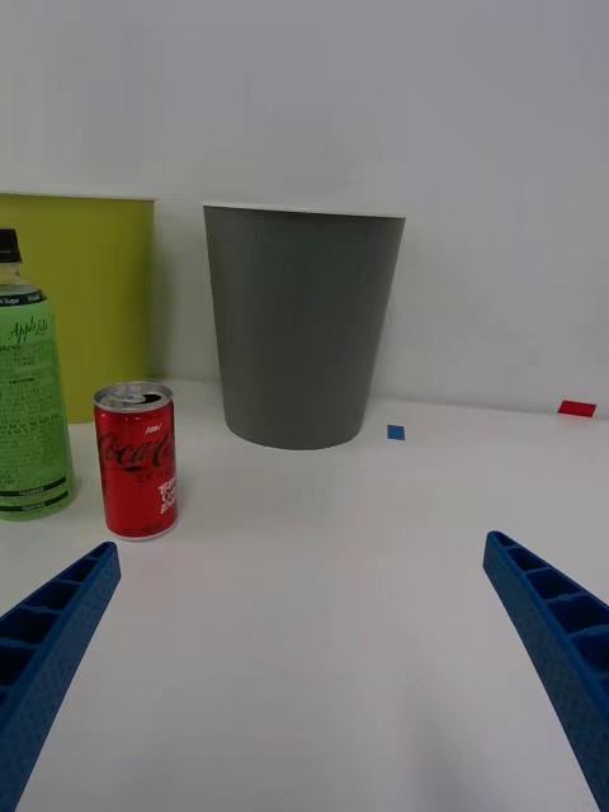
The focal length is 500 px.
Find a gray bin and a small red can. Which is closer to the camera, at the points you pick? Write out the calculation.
Gray bin: at (305, 330), depth ≈ 45.8 cm
Small red can: at (136, 461), depth ≈ 33.2 cm
Comparison: 33.2 < 45.8
Closer to the camera: small red can
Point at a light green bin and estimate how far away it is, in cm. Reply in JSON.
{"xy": [89, 293], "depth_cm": 48.8}
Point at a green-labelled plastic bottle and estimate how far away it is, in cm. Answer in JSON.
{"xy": [28, 406], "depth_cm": 34.2}
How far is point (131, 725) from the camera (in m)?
0.235
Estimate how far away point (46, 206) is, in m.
0.435
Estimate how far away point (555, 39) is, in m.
0.502
